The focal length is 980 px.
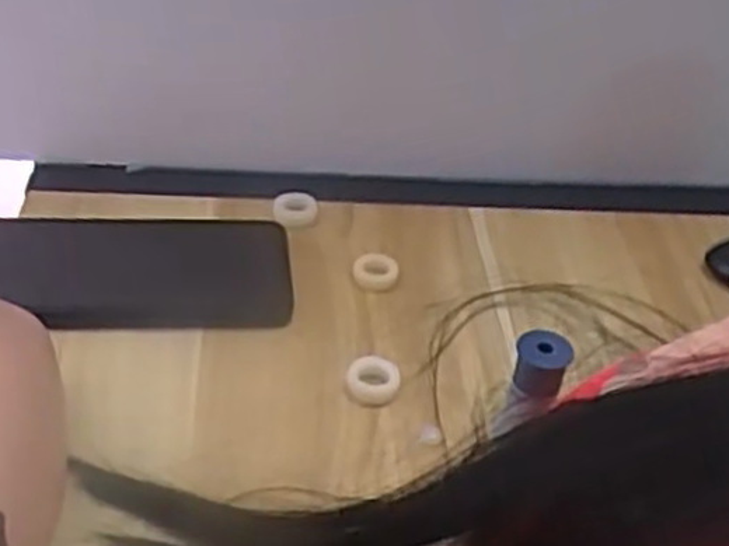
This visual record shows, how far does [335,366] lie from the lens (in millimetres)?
437

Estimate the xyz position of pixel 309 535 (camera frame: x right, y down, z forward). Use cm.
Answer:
(-1.9, 9.1, 33.8)

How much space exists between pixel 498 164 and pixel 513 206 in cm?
2.5

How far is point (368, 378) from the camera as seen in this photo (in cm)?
42.6

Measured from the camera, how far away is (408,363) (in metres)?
0.45

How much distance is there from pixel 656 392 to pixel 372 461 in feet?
0.48

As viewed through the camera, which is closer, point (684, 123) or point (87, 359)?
point (87, 359)

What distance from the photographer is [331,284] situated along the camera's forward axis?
0.49m

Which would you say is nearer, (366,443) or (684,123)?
(366,443)

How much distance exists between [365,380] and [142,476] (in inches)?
4.13

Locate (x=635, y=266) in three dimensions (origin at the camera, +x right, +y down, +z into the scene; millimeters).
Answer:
(152, -4, 553)

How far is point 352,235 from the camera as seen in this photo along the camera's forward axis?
1.702 feet

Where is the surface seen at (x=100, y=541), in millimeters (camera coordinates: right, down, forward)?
(-95, 97, 350)

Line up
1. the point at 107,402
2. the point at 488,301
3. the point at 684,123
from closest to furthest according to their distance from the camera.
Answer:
1. the point at 107,402
2. the point at 488,301
3. the point at 684,123

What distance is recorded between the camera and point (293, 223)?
526mm

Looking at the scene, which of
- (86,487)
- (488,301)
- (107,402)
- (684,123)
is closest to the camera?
(86,487)

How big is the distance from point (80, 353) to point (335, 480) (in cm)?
13.7

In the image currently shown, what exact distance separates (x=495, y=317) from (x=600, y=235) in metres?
0.11

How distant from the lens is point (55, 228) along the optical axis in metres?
0.49

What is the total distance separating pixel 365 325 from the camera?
46.6 centimetres

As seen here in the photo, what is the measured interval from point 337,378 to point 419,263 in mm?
102

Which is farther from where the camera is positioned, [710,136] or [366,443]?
[710,136]

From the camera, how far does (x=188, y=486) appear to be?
37.3 centimetres
